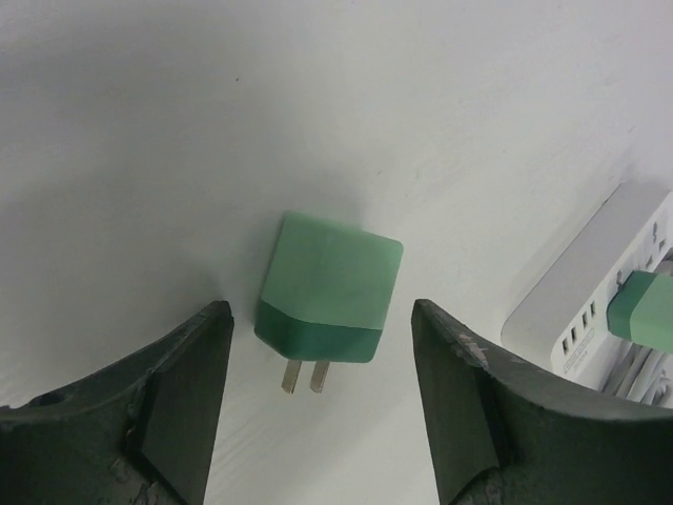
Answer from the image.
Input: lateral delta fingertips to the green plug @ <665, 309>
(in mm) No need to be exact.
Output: 196 millimeters to the right
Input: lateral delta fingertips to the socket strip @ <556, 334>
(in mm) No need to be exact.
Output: 128 millimeters to the right
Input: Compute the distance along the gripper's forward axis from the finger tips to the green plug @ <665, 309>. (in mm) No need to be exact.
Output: 57 millimeters
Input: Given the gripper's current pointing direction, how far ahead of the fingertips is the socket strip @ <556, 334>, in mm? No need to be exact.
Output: 42 millimeters
